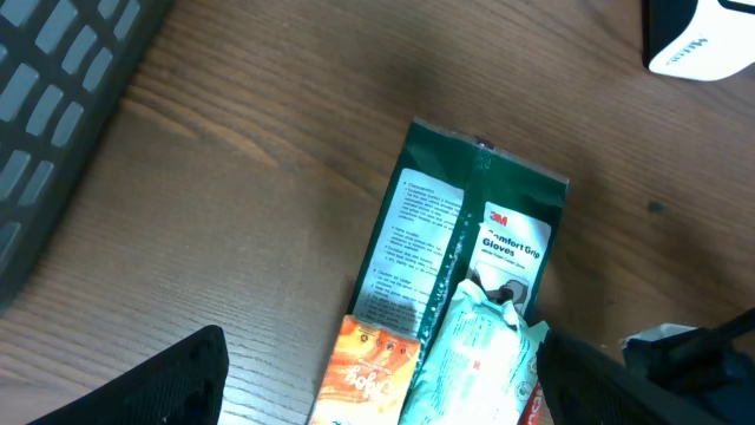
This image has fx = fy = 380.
how far ahead of the gripper tips is the pale green wipes packet along its axis
=> 10 centimeters
Move the jaws to point at the pale green wipes packet: how far each way?
=> 6 centimeters to the right, 13 centimeters down
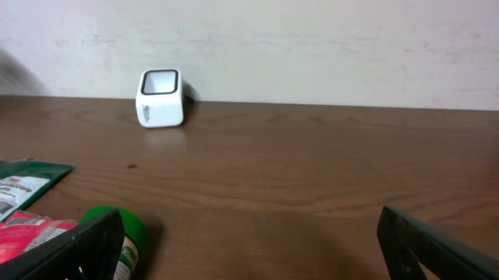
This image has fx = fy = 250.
how far ahead of the gripper tips is the green-lidded jar along its axis
=> 10 centimeters
Move the jaws to point at the green-lidded jar: how far each way?
=> 10 centimeters to the left, 11 centimeters down
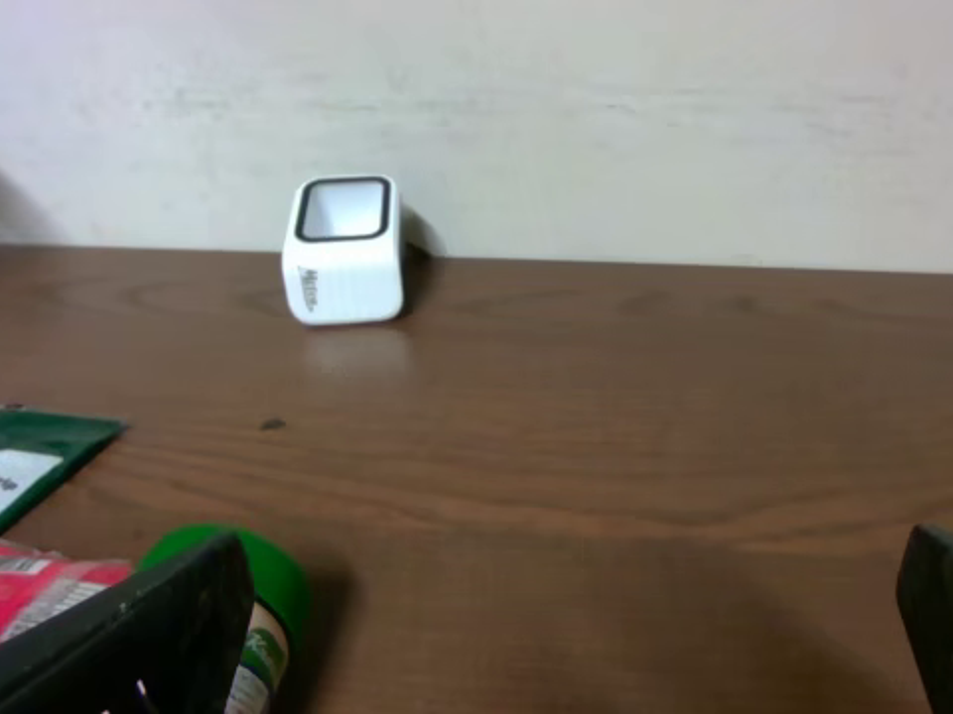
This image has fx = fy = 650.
how far ahead of the gripper tips is the green-lidded jar along its axis
=> 11 centimeters
Move the jaws to point at the green-lidded jar: how far each way?
=> 11 centimeters to the left, 11 centimeters down
